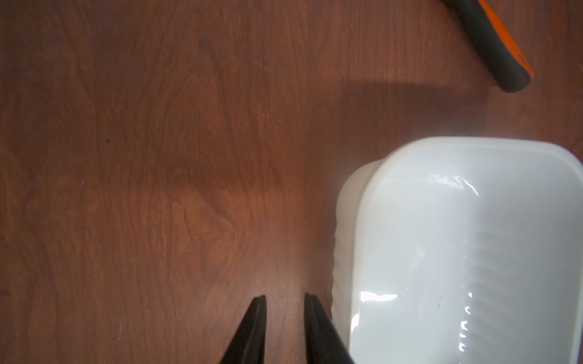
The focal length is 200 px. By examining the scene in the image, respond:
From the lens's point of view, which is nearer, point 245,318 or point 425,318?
point 245,318

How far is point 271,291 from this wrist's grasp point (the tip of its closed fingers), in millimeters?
93

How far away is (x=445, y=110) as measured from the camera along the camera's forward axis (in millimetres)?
183

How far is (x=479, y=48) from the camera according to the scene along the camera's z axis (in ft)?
0.587

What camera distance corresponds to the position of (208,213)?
0.167m

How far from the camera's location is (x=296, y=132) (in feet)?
0.560

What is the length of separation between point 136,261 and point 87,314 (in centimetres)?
5.5

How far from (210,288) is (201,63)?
17.1cm

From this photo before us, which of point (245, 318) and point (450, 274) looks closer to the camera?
point (245, 318)

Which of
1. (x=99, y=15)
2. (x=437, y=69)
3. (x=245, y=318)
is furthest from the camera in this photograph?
(x=437, y=69)

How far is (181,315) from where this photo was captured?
0.171 metres

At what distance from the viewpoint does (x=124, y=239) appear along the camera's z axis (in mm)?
161

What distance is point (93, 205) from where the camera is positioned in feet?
0.513

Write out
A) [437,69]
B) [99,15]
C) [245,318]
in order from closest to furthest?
[245,318], [99,15], [437,69]

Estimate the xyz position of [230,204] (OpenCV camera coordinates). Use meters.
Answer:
(-0.048, 0.017, 0.169)

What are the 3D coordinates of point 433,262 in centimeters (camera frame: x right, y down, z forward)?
(13.6, 7.0, 19.1)

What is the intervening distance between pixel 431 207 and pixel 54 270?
12.41 inches

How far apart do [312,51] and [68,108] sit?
189mm

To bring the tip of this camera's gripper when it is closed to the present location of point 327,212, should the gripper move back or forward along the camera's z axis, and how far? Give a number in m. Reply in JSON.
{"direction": "forward", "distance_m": 0.083}

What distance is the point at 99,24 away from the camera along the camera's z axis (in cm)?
14.8

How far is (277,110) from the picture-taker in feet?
0.550

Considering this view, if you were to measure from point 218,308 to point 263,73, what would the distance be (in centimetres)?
18.8

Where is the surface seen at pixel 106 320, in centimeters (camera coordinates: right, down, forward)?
(-14.8, 10.4, 16.4)

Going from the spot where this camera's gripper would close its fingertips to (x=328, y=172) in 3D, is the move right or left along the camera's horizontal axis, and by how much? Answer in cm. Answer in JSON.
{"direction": "right", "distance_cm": 3.4}

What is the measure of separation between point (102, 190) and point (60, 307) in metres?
0.094

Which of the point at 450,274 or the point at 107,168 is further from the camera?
the point at 450,274

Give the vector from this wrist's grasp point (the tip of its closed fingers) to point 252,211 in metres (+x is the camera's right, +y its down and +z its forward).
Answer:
(-0.030, -0.028, 0.076)
